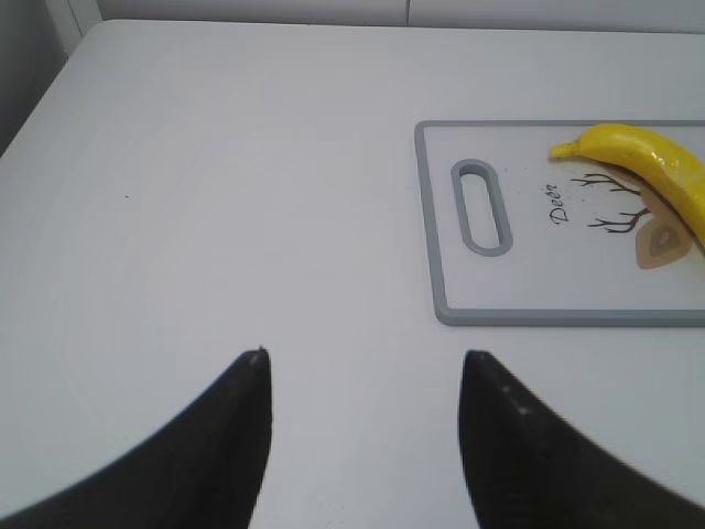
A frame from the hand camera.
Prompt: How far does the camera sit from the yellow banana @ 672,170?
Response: 44.6 cm

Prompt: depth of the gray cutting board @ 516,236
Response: 43.6 cm

